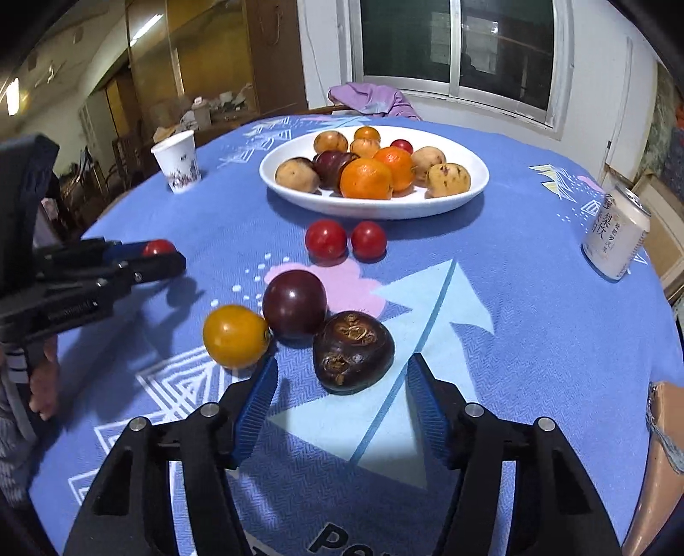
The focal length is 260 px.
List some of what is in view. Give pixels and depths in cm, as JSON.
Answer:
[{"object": "white fruit plate", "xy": [470, 195], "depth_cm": 19.5}, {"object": "yellow tomato", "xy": [235, 336], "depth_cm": 12.9}, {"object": "purple plum", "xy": [294, 305], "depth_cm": 13.8}]

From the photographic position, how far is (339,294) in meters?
0.18

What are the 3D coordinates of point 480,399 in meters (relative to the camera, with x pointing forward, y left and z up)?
(0.124, -0.076, -0.060)

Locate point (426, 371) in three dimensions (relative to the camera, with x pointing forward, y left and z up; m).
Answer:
(0.103, -0.035, -0.033)

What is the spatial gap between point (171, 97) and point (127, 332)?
1.87 meters

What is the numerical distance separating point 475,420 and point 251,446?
0.08 m

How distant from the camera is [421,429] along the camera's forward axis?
118 mm

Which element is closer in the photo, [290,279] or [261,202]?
[290,279]

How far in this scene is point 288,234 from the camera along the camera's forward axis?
22.7 centimetres

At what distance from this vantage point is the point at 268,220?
0.805 feet

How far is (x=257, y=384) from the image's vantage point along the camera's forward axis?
9.4cm

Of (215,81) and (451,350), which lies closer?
(451,350)

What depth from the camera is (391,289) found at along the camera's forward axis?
0.589 ft

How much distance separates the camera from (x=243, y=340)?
0.13 meters

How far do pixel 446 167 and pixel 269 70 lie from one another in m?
1.25

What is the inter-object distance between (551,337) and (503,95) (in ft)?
4.70

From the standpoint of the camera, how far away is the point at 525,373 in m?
0.13

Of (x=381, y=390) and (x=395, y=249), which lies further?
(x=395, y=249)
